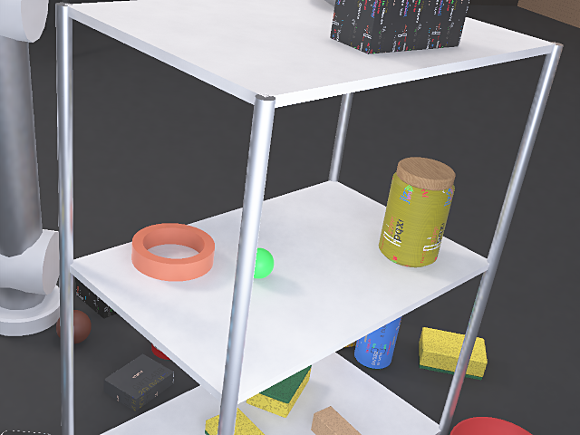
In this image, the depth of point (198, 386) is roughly 1.19m.
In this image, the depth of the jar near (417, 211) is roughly 0.95m.
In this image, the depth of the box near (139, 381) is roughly 1.16m.
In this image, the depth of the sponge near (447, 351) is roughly 1.31m.
